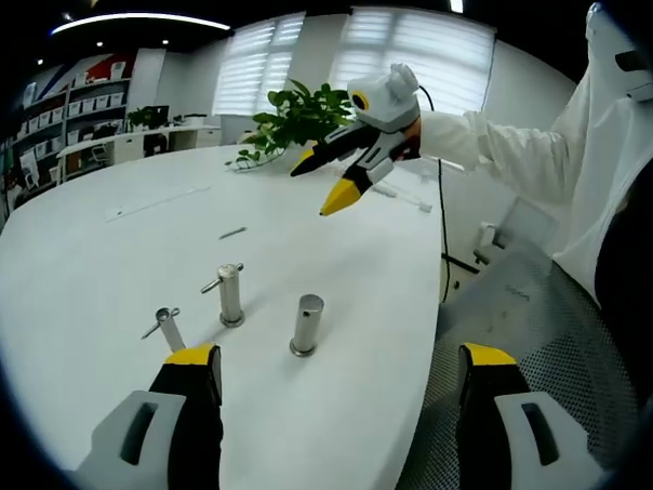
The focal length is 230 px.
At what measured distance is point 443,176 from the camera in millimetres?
2005

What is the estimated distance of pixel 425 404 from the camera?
0.193 m

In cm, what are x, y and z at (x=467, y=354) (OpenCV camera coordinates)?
(6.8, 5.3, 8.6)

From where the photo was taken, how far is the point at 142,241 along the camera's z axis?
11.04 inches

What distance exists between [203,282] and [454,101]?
2.509 m

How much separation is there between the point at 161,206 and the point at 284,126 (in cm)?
51.8

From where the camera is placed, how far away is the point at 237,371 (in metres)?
0.169

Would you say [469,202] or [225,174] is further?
[469,202]

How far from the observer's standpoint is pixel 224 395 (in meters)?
0.145

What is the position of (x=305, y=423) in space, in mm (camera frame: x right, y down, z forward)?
(-18, 142, 141)

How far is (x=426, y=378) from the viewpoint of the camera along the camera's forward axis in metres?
0.196

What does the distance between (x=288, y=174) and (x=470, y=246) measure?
211.1 centimetres

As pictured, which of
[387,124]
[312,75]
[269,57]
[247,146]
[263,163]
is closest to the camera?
[387,124]

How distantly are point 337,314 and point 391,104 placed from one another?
248 mm

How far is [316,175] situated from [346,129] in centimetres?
56.2

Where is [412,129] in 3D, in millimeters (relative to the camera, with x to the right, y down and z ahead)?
(104, -143, 242)

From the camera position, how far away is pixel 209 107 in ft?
10.910

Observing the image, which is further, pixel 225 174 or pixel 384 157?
pixel 225 174

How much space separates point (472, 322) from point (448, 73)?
2.515 meters

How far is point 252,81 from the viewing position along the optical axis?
275.1 centimetres

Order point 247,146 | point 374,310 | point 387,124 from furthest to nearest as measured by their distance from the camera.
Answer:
point 247,146
point 374,310
point 387,124

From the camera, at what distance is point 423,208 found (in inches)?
30.23

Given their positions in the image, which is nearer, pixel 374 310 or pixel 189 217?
pixel 374 310
